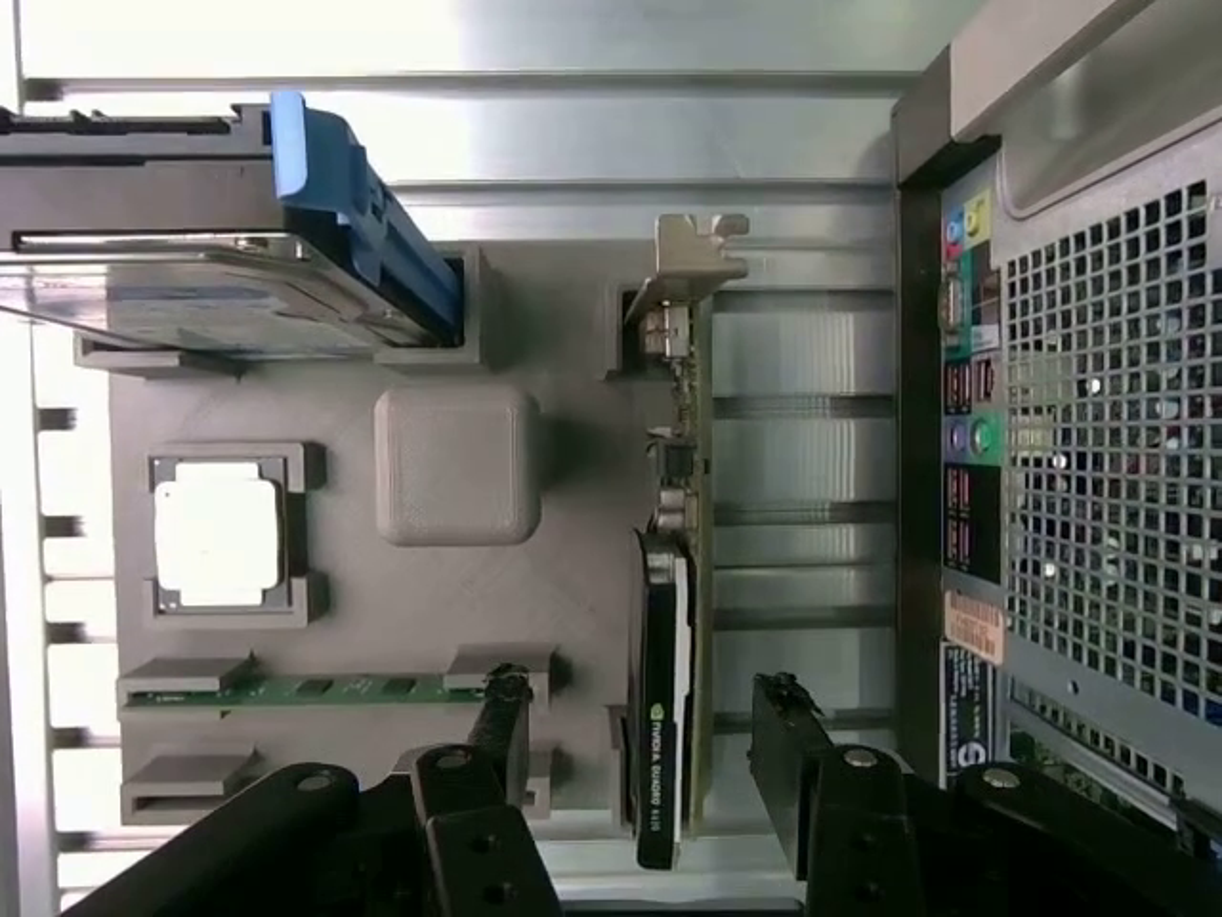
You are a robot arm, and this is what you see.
Which one is farther, camera-wise: the gpu near x=663, y=747 or the narrow green memory stick near x=316, y=690?
Answer: narrow green memory stick
Before I do anything, I need to know how wide the raised gray block near x=455, y=465 is. I need it in cm. Number only.
Answer: 3.0
depth of the gray tray near x=573, y=533
I need it in cm. Number only.
Answer: 27.5
